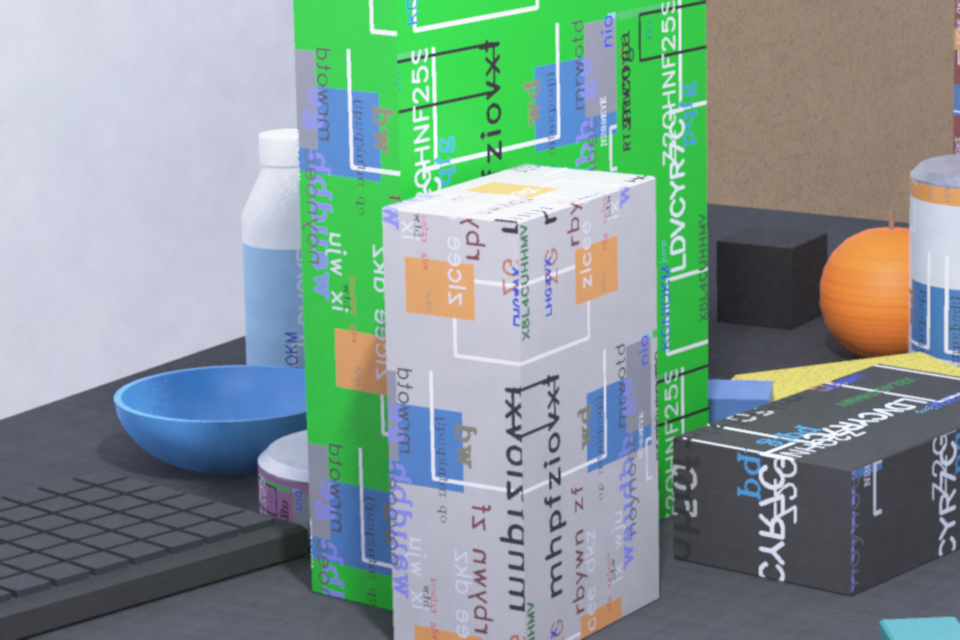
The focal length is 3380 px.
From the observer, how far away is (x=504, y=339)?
3.967ft

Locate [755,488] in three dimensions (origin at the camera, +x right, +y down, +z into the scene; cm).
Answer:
(10.8, 6.6, 133.0)

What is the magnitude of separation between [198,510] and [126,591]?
0.083 meters

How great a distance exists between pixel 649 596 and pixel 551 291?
15.0 centimetres

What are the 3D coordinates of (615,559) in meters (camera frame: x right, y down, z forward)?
(0.051, 0.091, 1.280)

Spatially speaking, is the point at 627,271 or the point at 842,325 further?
the point at 842,325

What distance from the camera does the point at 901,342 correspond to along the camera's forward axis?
165.3 centimetres

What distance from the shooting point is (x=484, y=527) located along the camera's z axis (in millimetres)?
1231

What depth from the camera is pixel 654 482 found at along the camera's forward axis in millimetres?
1299

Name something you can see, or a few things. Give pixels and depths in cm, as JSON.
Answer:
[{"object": "block", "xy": [770, 277], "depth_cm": 175.1}, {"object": "bowl", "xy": [214, 402], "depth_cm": 156.0}]

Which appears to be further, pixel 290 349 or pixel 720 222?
pixel 720 222

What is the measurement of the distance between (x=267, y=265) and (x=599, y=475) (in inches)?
15.22

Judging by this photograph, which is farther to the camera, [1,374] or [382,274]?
[1,374]

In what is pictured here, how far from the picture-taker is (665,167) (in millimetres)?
1386

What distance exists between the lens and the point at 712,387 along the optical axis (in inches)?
58.91

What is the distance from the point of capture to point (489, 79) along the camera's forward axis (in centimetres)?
129.1

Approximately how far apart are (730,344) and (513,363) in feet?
1.727

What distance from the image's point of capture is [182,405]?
5.098 feet
